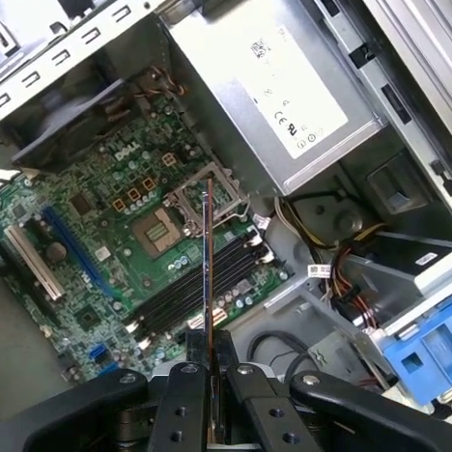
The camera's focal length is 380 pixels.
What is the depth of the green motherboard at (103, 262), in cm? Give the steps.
Physical size ≈ 21.1 cm
Endpoints: (29, 312), (200, 198)
Apparent size = √((200 − 29)² + (312 − 198)²) = 206 px
Distance from the camera = focal length × physical size ÷ apparent size = 380 × 21.1 ÷ 206 = 38.9 cm
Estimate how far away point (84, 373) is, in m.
0.395
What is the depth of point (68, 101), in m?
0.243
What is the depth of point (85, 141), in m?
0.307
